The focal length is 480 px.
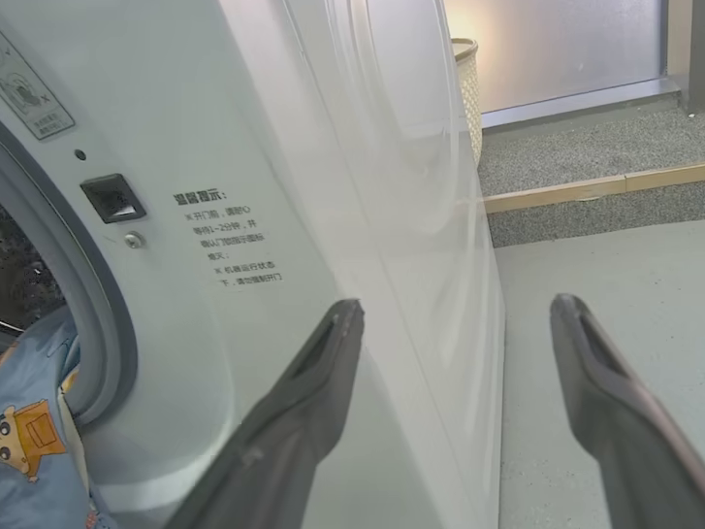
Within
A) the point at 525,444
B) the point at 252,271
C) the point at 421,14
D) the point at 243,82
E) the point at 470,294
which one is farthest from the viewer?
the point at 525,444

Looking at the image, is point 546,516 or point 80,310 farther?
point 546,516

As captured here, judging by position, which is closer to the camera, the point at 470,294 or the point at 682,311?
the point at 470,294

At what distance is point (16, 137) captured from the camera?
238mm

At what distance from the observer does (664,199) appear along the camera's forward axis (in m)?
0.792

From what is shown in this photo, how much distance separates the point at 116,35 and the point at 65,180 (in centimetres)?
9.5

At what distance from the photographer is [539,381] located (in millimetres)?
651

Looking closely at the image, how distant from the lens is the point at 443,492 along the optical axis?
12.91 inches

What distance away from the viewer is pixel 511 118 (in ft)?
3.449

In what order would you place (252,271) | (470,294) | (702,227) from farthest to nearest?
(702,227) > (470,294) > (252,271)

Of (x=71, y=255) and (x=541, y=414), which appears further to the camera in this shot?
(x=541, y=414)

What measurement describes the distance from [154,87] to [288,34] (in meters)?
0.053

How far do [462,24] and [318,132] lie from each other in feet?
3.159

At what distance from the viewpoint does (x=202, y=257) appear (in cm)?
22.5

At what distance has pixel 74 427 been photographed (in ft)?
1.241

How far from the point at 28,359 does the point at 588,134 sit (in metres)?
0.988

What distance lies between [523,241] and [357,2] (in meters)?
0.749

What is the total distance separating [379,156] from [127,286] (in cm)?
15.2

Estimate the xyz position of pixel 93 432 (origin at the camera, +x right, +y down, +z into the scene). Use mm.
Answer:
(-185, 121, 394)

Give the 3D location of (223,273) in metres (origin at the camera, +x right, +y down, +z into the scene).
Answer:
(-0.056, 0.003, 0.228)

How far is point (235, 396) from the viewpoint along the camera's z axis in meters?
0.285

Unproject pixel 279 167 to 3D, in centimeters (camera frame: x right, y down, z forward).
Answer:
(-2.7, -3.7, 18.9)

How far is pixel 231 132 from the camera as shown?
18.4cm
